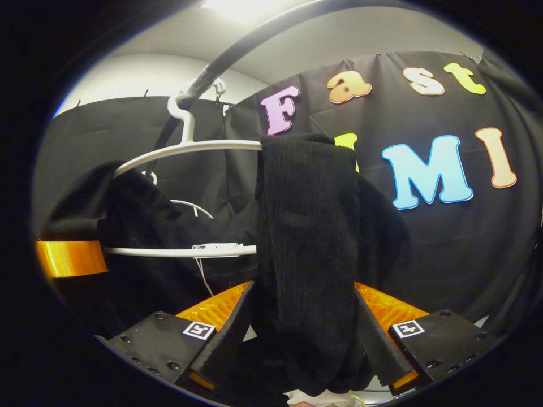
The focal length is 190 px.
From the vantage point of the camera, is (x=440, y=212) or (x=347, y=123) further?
(x=347, y=123)

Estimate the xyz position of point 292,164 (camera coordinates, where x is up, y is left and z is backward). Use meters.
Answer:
(0.031, -0.014, -0.120)

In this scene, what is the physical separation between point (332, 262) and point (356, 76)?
104.0 cm

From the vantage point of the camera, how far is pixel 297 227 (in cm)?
11.7

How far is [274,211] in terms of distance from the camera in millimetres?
121

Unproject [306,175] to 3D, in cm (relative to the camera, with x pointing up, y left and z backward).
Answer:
(2.2, -2.4, -11.9)

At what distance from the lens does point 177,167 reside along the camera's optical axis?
3.153 feet

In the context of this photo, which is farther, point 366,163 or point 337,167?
point 366,163

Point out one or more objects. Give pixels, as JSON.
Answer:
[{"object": "white hanger", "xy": [186, 150]}]

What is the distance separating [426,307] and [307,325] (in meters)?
0.87

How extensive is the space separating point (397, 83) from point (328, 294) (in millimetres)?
996

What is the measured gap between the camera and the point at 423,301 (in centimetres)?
46.8

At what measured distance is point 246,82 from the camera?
222.5 cm

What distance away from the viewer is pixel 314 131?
812mm

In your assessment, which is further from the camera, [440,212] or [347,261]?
[440,212]

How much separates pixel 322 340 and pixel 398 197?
68.2 cm

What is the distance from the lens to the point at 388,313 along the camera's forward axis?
2.85 inches

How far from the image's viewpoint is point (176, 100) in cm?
14.1
